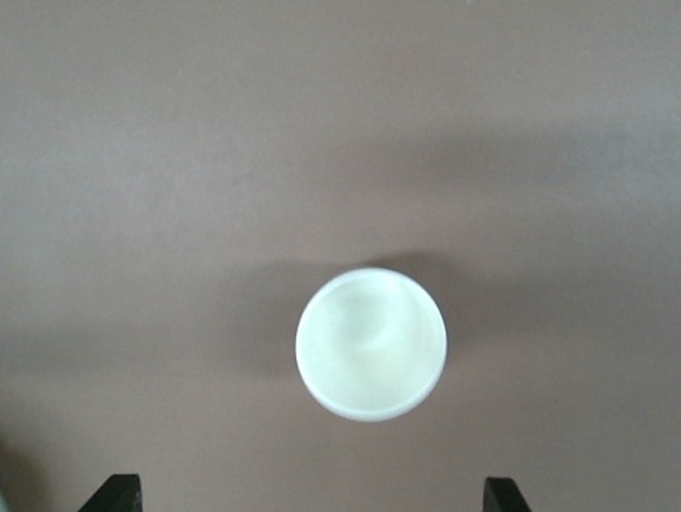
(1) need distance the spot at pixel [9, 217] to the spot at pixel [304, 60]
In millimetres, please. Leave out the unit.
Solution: 207
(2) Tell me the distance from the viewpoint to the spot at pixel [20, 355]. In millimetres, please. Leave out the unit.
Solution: 376
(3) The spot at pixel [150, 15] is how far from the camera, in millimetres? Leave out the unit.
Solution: 351
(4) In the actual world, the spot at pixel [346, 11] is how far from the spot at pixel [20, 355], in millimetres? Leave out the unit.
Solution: 300
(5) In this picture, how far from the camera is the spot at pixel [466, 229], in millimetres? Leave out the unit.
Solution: 369
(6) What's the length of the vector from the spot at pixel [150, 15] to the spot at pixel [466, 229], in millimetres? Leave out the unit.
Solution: 230
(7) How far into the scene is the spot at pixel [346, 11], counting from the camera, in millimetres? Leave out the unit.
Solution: 352
